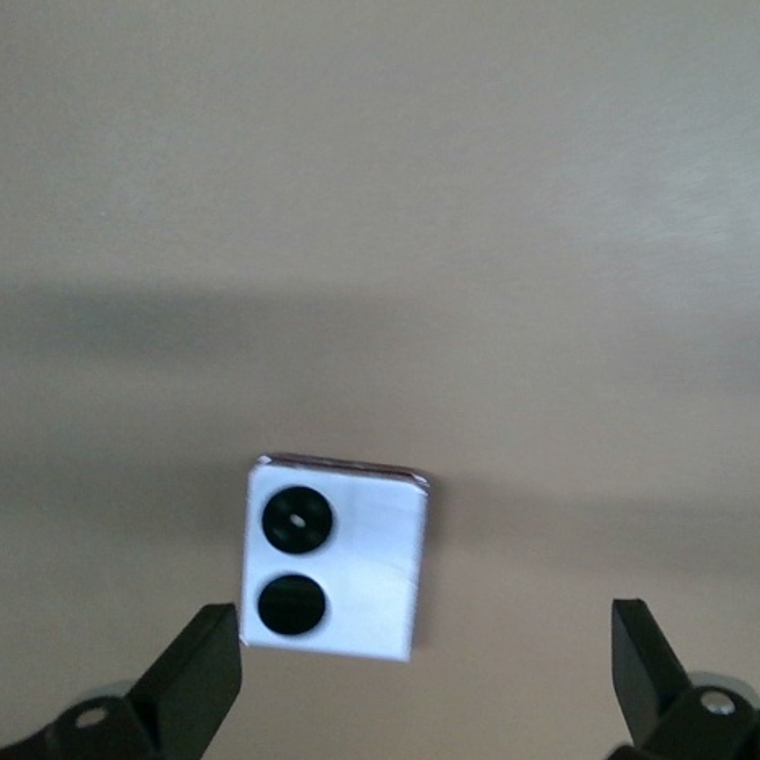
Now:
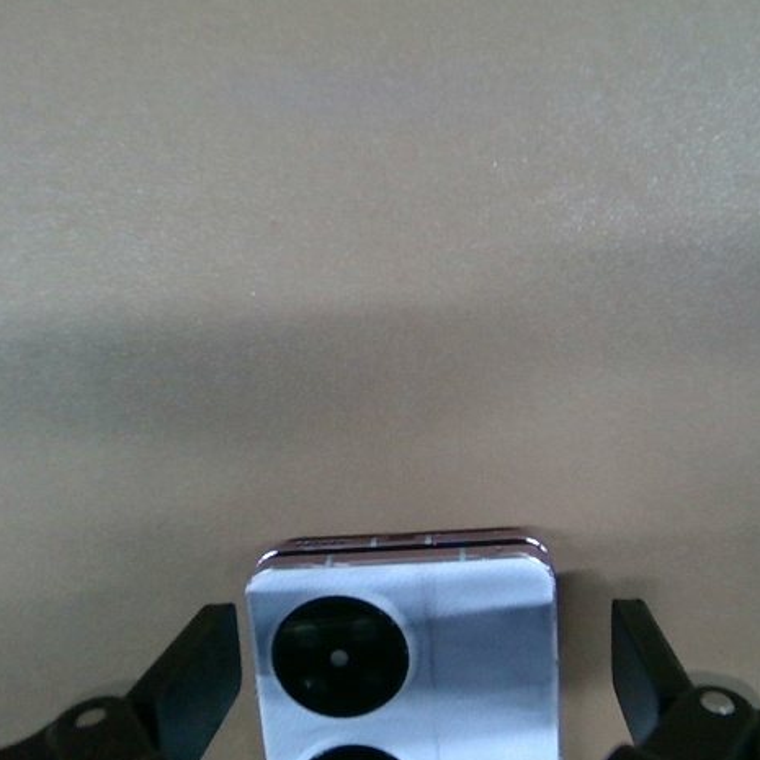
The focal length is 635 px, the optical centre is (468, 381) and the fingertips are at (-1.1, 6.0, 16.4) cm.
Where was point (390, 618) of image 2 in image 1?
[329, 504]
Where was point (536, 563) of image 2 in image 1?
[415, 487]
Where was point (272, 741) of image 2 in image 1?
[251, 564]
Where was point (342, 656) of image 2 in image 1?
[298, 519]
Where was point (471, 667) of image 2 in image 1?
[369, 539]
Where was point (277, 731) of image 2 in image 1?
[254, 558]
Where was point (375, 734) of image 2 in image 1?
[309, 568]
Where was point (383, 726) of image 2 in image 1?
[314, 564]
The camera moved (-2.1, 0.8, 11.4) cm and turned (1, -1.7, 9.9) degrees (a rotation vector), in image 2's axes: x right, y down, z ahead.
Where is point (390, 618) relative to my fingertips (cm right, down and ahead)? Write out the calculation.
Match in image 1: (329, 504)
Lens distortion: small
Without the rotation = (329, 504) rotated by (-1, 1.7, -9.9) degrees = (372, 535)
Disparity in y = 535 - 618 = -83 px
Pixels from centre = 535 - 381 = 154 px
Depth = (focal length × move down - pixels from centre × move ahead) / disparity = (635 × 0.8 - 154 × 11.4) / (-83) = (508 - 1755.6) / (-83) = -1247.6 / (-83) = 15.0 cm
Right of the camera = (x - centre x) × depth / focal length = (390 - 468) × 15.0 / 635 = -1.8 cm
Down from the camera = (y - centre y) × depth / focal length = (618 - 381) × 15.0 / 635 = 5.6 cm
From the fingertips = (right, down, depth) - fingertips = (-1.8, 5.6, 15.0) - (-1.1, 6.0, 16.4) = (-0.7, -0.4, -1.4) cm
Between the fingers? yes
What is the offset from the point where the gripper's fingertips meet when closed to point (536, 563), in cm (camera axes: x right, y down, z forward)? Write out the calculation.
Match in image 1: (415, 487)
Lens distortion: small
Without the rotation = (415, 487) rotated by (-1, 1.7, -9.9) degrees = (454, 504)
Disparity in x = 454 - 536 = -82 px
Pixels from centre = 454 - 468 = -14 px
Depth = (focal length × move right - pixels from centre × move ahead) / disparity = (635 × (-2.1) - (-14) × 11.4) / (-82) = (-1333.5 - (-159.6)) / (-82) = -1173.9 / (-82) = 14.3 cm
Right of the camera = (x - centre x) × depth / focal length = (536 - 468) × 14.3 / 635 = 1.5 cm
Down from the camera = (y - centre y) × depth / focal length = (563 - 381) × 14.3 / 635 = 4.1 cm
From the fingertips = (right, down, depth) - fingertips = (1.5, 4.1, 14.3) - (-1.1, 6.0, 16.4) = (2.6, -1.9, -2.1) cm
Between the fingers? no
